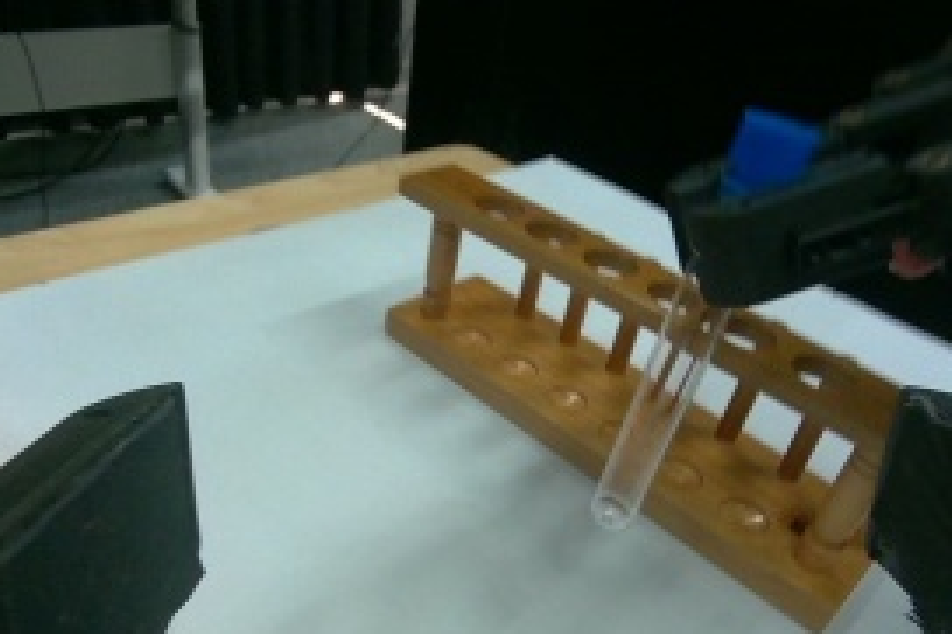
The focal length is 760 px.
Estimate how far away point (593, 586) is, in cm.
28.1
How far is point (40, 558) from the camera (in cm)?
6.4
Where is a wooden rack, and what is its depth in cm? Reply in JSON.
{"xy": [754, 509], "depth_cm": 30.4}
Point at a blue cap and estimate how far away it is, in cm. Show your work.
Pixel: (775, 145)
Edges: (759, 191), (784, 118)
Size in pixels = √((784 − 759)² + (191 − 118)²) = 77 px
Actual size ≈ 1.5 cm
Distance from the camera = focal length × actual size ÷ size in pixels = 760 × 1.5 ÷ 77 = 14.8 cm
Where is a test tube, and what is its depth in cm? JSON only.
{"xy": [705, 327], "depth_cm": 19.4}
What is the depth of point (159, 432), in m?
0.08
